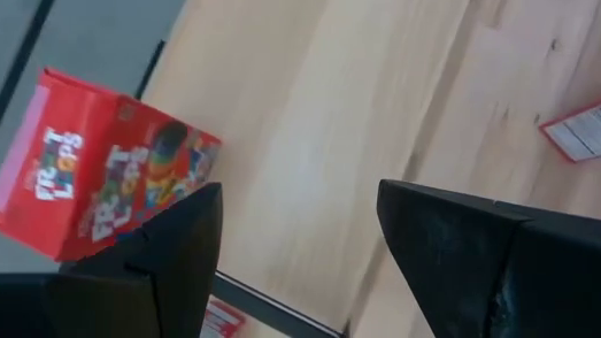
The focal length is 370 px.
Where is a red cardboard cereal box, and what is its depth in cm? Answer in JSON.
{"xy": [106, 160], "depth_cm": 15.5}
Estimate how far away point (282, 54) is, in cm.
26.8
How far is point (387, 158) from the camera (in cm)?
23.9
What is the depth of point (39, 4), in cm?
164.3
